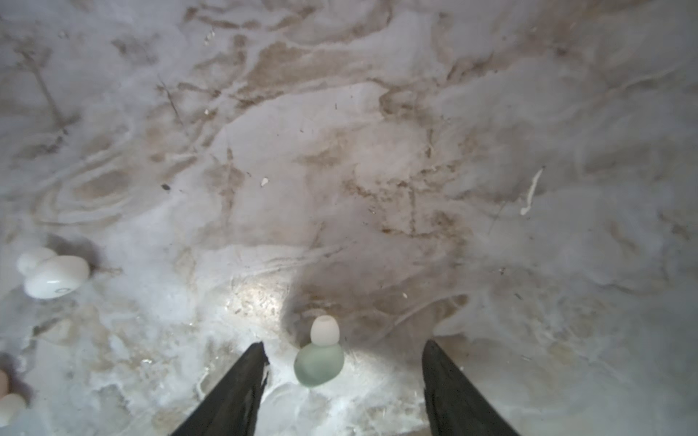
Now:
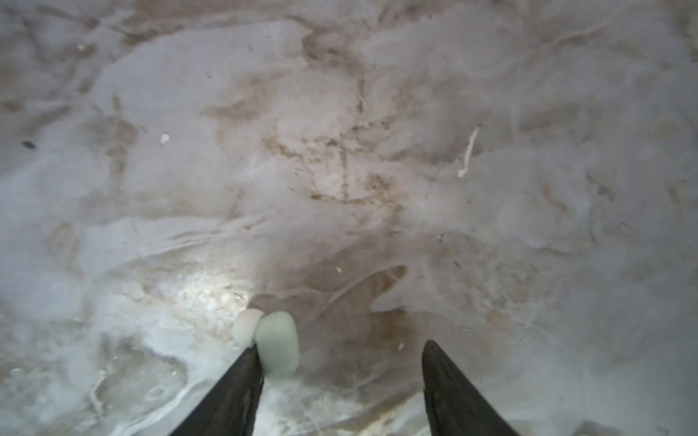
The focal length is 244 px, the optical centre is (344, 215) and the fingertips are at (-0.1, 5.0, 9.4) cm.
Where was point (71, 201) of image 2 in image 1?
[192, 230]
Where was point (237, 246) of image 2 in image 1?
[318, 271]
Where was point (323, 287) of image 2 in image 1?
[390, 310]
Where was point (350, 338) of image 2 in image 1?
[414, 358]
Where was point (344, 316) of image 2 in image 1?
[408, 337]
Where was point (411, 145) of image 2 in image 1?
[475, 186]
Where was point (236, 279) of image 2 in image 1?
[315, 299]
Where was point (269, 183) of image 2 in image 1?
[346, 218]
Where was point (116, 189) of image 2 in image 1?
[225, 221]
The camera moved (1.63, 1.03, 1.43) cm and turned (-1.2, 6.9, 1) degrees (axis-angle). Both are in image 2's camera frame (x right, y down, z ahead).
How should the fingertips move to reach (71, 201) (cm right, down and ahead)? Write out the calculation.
Match in image 1: (192, 230)
Lens distortion: small
With the camera's turn undone = (192, 230) rotated by (1.2, -6.9, -1) degrees = (148, 229)
Parallax in x = 148 − 71 = 77 px
Pixels from centre = 148 − 344 = -196 px
Depth = (focal length × move right − pixels from centre × move ahead) ÷ parallax = (244 × 1.63 − (-196) × 1.43) ÷ 77 = (397.72 − (-280.28)) ÷ 77 = 678 ÷ 77 = 8.8 cm
Right of the camera = (x − centre x) × depth ÷ focal length = (71 − 344) × 8.8 ÷ 244 = -9.8 cm
Down from the camera = (y − centre y) × depth ÷ focal length = (201 − 215) × 8.8 ÷ 244 = -0.5 cm
From the fingertips = (right, down, depth) − fingertips = (-9.8, -0.5, 8.8) − (-0.1, 5.0, 9.4) = (-9.7, -5.5, -0.6) cm
If I closed now, would that point be between the fingertips? no
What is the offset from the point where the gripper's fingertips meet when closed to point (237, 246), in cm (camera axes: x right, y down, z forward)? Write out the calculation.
Match in image 1: (318, 271)
Lens distortion: small
With the camera's turn undone = (318, 271) rotated by (1.2, -6.9, -1) degrees = (289, 267)
Parallax in x = 289 − 237 = 52 px
Pixels from centre = 289 − 344 = -55 px
Depth = (focal length × move right − pixels from centre × move ahead) ÷ parallax = (244 × 1.63 − (-55) × 1.43) ÷ 52 = (397.72 − (-78.65)) ÷ 52 = 476.37 ÷ 52 = 9.2 cm
Right of the camera = (x − centre x) × depth ÷ focal length = (237 − 344) × 9.2 ÷ 244 = -4.0 cm
Down from the camera = (y − centre y) × depth ÷ focal length = (246 − 215) × 9.2 ÷ 244 = 1.2 cm
From the fingertips = (right, down, depth) − fingertips = (-4.0, 1.2, 9.2) − (-0.1, 5.0, 9.4) = (-3.9, -3.8, -0.2) cm
If I closed now, would that point be between the fingertips? no
